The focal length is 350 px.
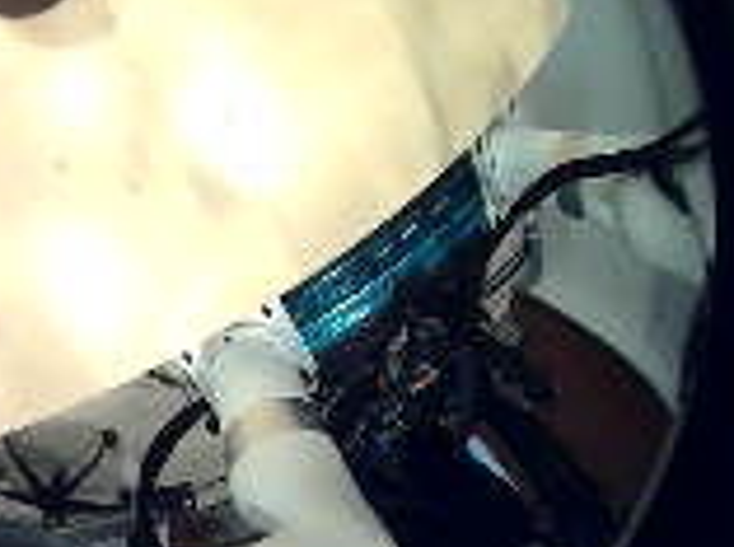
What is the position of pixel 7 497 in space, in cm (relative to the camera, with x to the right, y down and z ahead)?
(-124.6, 111.1, 84.8)

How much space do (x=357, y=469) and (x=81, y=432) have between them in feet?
3.468

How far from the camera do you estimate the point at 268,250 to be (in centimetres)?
35.1

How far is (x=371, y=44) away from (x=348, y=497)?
385 mm

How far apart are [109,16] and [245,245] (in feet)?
0.828

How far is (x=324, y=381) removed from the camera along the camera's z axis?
56.5 cm

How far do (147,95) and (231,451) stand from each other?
33.1 cm

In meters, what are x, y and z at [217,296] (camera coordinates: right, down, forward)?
(-0.140, 0.025, 0.337)

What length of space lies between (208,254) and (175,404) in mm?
1121

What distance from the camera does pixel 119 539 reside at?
47.37 inches

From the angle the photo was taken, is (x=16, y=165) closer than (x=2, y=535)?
Yes

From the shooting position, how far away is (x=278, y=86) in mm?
308

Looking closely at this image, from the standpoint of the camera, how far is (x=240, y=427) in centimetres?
31.4

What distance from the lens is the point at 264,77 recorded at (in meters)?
0.298

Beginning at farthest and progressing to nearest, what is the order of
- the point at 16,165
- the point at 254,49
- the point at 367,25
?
the point at 367,25 → the point at 254,49 → the point at 16,165

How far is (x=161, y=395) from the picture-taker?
113.0 cm

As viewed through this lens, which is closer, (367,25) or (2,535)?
(367,25)

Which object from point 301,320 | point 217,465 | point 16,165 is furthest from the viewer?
point 217,465

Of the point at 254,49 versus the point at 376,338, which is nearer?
the point at 254,49

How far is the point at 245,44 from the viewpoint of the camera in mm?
280

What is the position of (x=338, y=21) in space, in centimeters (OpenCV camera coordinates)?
(0.5, -23.7, 32.7)

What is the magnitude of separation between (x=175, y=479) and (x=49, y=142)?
1649mm

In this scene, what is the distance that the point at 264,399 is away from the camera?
13.29 inches
